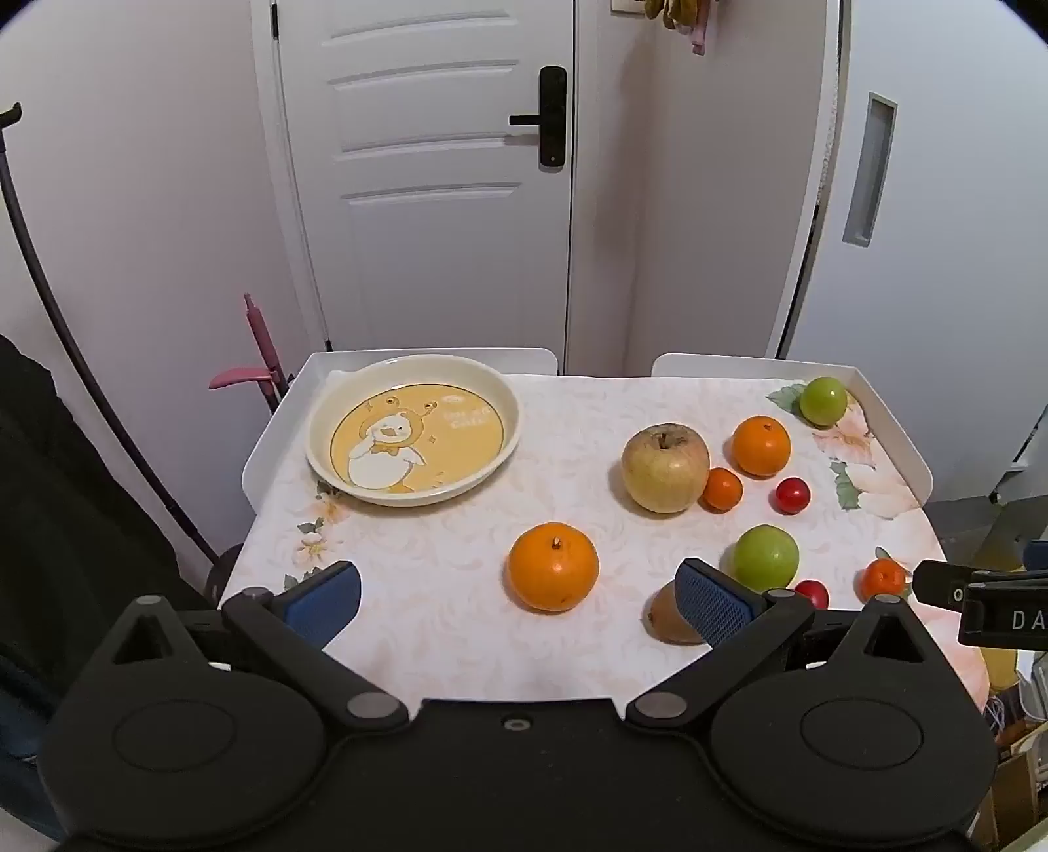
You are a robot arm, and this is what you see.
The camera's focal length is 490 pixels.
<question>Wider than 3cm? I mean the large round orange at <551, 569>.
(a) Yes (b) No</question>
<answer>a</answer>
